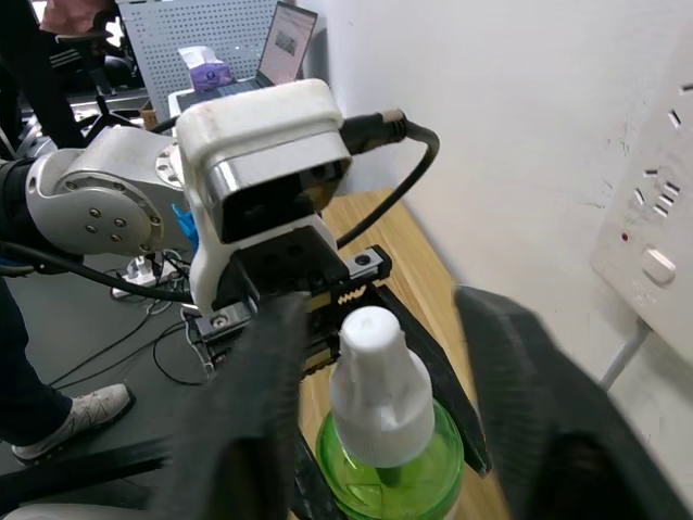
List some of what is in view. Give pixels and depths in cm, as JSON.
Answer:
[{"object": "laptop", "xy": [284, 42], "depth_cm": 93.9}, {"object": "white cap", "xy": [374, 380], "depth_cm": 11.1}]

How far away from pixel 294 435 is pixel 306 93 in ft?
0.290

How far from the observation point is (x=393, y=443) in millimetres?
118

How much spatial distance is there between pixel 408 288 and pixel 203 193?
1.364ft

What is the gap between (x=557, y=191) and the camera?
32.5 cm

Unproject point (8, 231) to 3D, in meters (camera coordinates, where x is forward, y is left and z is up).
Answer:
(0.216, 0.174, 0.015)

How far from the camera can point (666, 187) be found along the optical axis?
18.0cm

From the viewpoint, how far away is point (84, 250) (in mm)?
229

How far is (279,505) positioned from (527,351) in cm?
4.8

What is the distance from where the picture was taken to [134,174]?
20.4 cm

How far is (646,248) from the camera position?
7.69 inches

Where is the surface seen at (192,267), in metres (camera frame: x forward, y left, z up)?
(0.168, 0.061, -0.003)

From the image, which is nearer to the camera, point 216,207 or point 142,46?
point 216,207

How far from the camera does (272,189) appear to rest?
11.5 centimetres

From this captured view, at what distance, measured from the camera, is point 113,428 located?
3.279 ft

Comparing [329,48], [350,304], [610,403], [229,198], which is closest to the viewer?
[610,403]

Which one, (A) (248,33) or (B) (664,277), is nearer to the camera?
(B) (664,277)
